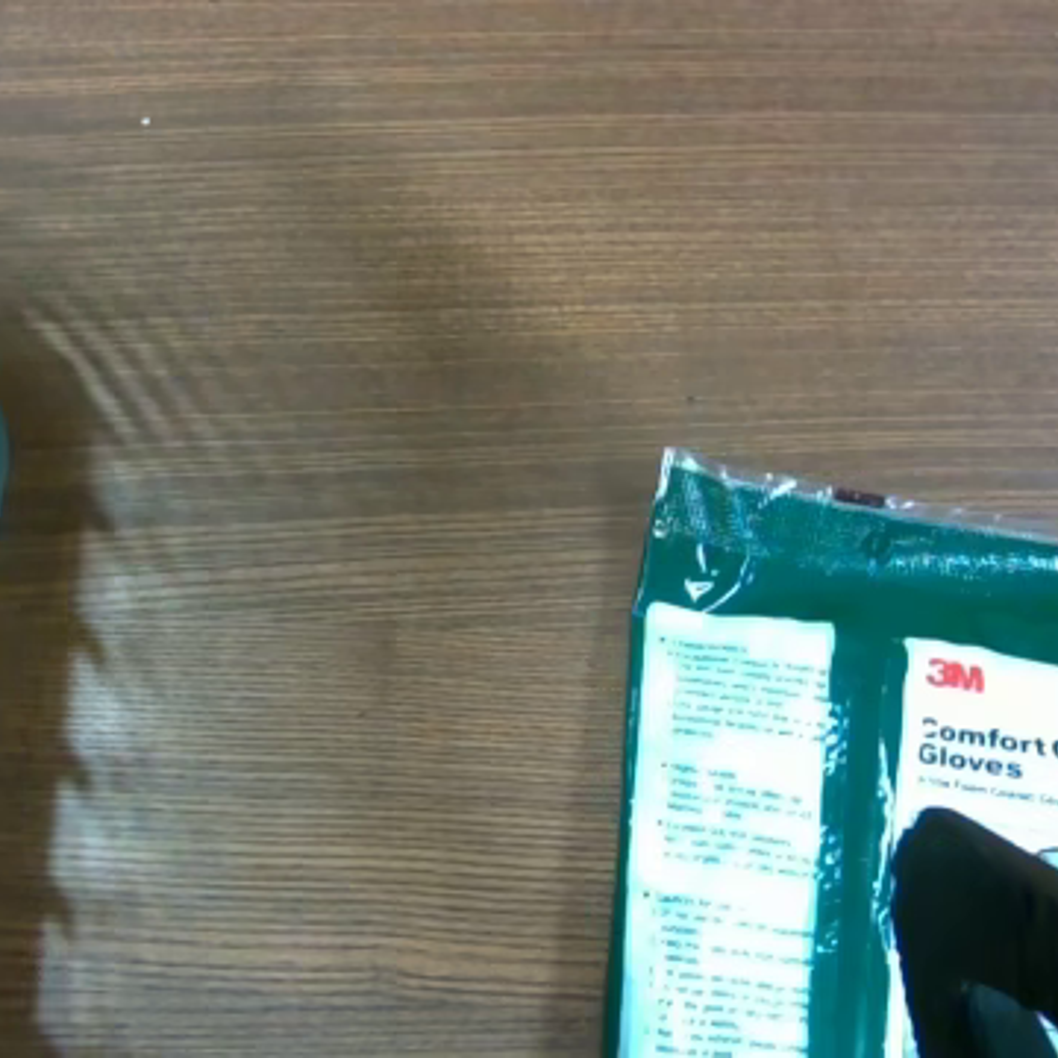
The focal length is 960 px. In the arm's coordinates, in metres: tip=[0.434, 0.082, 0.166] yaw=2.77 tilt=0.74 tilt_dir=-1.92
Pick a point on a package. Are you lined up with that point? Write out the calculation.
Package: pixel (871, 686)
Spot straight below the gripper: (408, 833)
Gap right in the image ≈ 0.126 m
Gap up in the image ≈ 0.040 m
Image right, in the arm's axes = (cos(yaw), sin(yaw)) = (cos(2.77), sin(2.77)) = (-0.932, 0.363)
Image up, in the arm's axes = (-sin(yaw), cos(yaw)) = (-0.363, -0.932)
Move = gap right × image right + gap up × image up = 0.126 × (-0.932, 0.363) + 0.040 × (-0.363, -0.932) = (-0.132, 0.008) m
Goal = tip + move = (0.434, 0.082) + (-0.132, 0.008) = (0.302, 0.090) m
Distance to move = √((-0.132)² + 0.008²) = 0.132 m
Lined up (within 0.02 m)? 0.132 ≥ 0.02, so no
